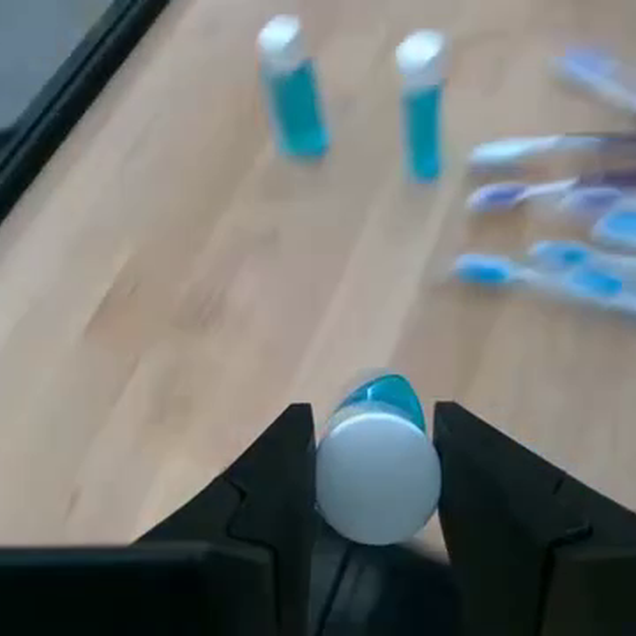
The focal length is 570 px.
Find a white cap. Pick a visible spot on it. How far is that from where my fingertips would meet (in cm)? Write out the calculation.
Where the fingertips would meet: at (368, 423), depth: about 11.0 cm
White cap: at (375, 458), depth: about 9.5 cm
Forward = object depth - fingertip depth = 9.5 - 11.0 = -1.5 cm
Right of the fingertips: about 0.0 cm
Down from the fingertips: about 0.3 cm
Straight-line distance = sqrt(forward^2 + right^2 + down^2) = sqrt((-1.5)^2 + 0.0^2 + 0.3^2) = 1.5 cm
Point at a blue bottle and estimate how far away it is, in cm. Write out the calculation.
Position in the image: (285, 62)
Edges: (266, 93), (315, 83)
Apparent size = sqrt((315 - 266)^2 + (93 - 83)^2) = 50 px
Physical size: about 3.1 cm
Depth = focal length * physical size / apparent size = 570 * 3.1 / 50 = 35.3 cm
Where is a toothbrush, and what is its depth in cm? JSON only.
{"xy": [587, 285], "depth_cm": 31.1}
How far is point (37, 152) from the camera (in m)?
0.43
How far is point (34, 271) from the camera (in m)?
0.39
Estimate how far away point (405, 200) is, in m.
0.37
